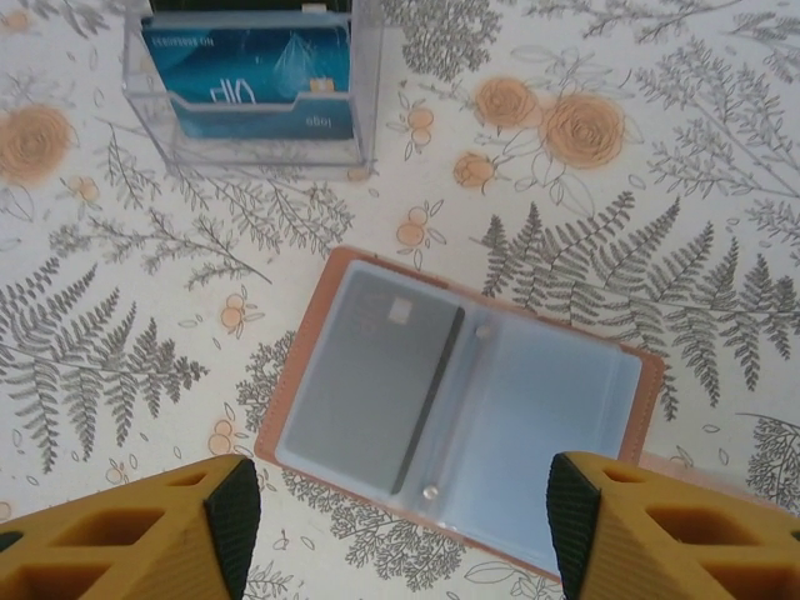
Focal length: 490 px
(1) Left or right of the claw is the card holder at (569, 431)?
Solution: right
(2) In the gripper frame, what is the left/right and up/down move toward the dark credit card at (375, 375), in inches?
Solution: left: 0.5, down: 2.2
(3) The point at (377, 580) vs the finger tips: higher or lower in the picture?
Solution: lower
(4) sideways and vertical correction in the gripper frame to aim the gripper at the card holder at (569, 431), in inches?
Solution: right: 2.8, down: 2.8
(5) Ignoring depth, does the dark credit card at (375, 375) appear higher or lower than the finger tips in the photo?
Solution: higher
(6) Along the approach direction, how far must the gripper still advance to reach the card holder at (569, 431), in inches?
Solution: 3.7
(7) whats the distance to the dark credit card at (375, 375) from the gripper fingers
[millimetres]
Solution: 125
